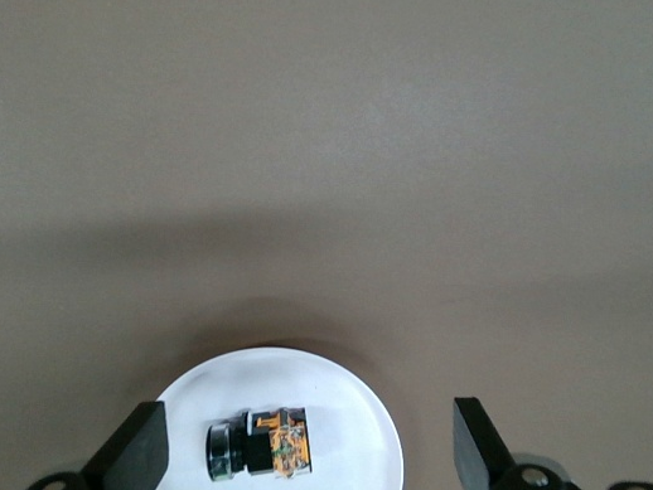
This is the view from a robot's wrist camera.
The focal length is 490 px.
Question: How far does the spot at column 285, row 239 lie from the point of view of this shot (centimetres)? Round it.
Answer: 33

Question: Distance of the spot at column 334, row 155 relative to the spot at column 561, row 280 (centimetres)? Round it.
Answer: 19

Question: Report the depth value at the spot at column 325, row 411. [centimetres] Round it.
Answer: 35

